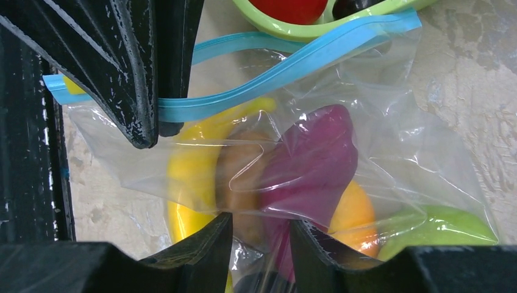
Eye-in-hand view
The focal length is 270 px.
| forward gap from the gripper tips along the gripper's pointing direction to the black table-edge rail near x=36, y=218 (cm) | 6.2 |
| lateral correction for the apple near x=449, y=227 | right |
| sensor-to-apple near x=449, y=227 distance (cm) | 21.6 |
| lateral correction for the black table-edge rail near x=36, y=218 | left |
